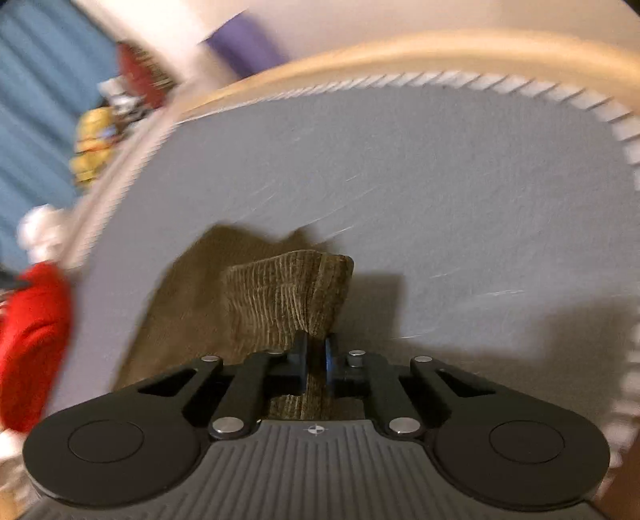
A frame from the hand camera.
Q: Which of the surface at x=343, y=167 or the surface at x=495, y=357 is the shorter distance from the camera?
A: The surface at x=495, y=357
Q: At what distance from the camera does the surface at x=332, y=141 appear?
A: 38.9 cm
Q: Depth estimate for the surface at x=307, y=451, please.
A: 5.0 cm
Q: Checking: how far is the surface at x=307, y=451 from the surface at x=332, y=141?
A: 40.0 cm
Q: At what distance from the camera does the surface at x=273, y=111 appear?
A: 57.2 cm
